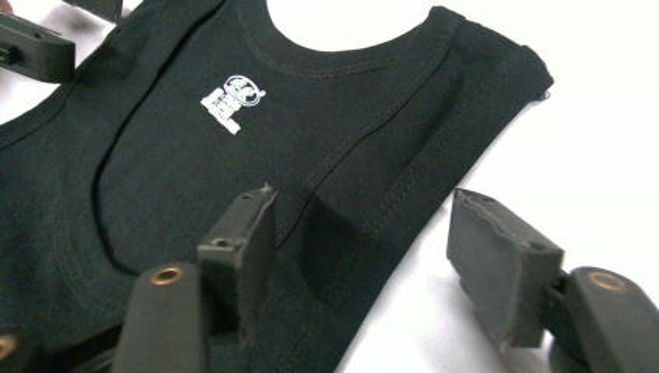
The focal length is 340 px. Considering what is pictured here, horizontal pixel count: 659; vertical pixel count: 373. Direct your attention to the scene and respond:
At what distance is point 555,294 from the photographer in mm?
63

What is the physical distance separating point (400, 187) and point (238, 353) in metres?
0.072

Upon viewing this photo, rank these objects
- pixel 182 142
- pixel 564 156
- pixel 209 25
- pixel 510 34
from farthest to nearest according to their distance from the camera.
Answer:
1. pixel 209 25
2. pixel 182 142
3. pixel 510 34
4. pixel 564 156

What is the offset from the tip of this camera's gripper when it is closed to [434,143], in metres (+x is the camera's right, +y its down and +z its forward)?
(0.027, -0.021, 0.003)

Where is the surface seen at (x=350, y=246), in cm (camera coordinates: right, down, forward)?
(0.7, 2.0, 11.1)

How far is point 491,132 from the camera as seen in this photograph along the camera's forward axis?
0.364ft

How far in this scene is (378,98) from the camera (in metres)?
0.128

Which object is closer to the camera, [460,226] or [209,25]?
[460,226]

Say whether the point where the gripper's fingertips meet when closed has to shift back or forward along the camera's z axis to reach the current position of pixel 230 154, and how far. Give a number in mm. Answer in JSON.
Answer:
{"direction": "forward", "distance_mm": 26}

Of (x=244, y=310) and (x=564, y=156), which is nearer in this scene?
(x=244, y=310)

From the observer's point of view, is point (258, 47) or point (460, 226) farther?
point (258, 47)

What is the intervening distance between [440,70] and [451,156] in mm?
35

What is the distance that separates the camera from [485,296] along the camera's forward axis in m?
0.075

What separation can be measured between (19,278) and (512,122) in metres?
0.208

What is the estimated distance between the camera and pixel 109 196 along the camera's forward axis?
0.151m

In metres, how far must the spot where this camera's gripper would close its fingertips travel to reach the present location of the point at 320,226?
0.014

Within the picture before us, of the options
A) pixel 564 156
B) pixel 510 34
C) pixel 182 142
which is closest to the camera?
pixel 564 156

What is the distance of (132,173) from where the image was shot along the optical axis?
0.151m

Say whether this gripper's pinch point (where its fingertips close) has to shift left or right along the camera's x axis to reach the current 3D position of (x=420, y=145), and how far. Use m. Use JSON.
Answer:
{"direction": "right", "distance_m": 0.023}

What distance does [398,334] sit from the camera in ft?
0.334

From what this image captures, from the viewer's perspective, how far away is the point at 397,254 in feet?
0.347

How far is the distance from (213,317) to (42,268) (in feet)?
0.412

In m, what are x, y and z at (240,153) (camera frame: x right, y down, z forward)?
(-0.036, -0.014, 0.138)

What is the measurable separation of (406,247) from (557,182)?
0.051m

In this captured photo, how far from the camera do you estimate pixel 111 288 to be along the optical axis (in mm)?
123

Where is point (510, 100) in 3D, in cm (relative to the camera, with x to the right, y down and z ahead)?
(6.1, -2.9, 11.3)
